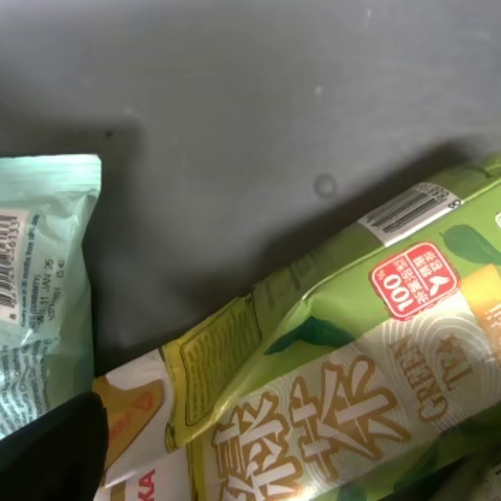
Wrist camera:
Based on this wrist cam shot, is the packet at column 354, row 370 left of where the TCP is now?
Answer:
no
